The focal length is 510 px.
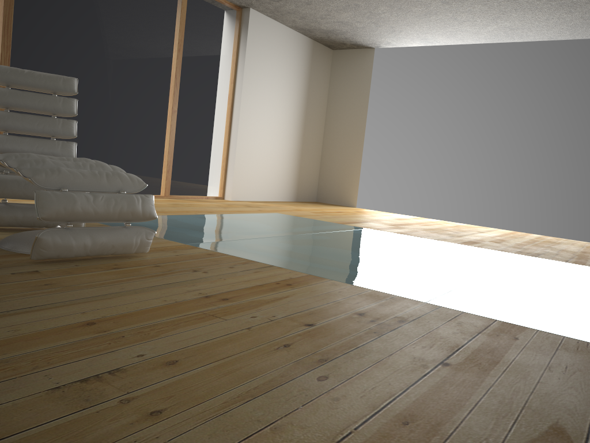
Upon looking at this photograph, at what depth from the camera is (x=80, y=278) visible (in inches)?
76.4

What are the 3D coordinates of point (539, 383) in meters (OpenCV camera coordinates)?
(0.66, 0.48, 1.38)

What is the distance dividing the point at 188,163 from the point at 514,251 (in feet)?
12.2

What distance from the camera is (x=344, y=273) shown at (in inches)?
102

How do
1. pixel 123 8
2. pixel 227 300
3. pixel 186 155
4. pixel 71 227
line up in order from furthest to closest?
1. pixel 186 155
2. pixel 123 8
3. pixel 71 227
4. pixel 227 300

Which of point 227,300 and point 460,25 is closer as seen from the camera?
point 227,300

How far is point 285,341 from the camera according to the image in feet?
4.90

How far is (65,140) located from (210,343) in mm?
4003

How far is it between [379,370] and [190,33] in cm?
533

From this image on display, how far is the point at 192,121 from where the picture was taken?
608 centimetres

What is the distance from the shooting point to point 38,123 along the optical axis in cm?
336

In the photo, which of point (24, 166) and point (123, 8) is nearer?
point (24, 166)

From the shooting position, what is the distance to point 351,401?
1144 mm

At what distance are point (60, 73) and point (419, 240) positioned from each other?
3557 mm

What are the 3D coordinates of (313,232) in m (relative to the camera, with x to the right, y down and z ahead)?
(0.15, 0.21, 4.20)

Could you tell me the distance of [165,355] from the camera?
4.23ft

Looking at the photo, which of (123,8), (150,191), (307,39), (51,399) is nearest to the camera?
(51,399)

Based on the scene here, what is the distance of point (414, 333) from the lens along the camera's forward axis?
1.71 metres

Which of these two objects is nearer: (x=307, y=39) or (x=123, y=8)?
(x=123, y=8)

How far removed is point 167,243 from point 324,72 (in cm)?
577

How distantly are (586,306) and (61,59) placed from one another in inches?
178

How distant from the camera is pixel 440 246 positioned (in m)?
4.17

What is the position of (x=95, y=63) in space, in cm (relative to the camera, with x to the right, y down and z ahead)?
(-192, -138, 494)
